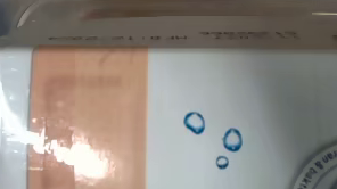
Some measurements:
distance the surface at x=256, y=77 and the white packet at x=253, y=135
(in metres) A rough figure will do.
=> 0.01 m
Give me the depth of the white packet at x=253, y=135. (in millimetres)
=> 62 mm
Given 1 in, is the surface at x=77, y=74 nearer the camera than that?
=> nope
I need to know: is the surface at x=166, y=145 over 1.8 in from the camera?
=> yep
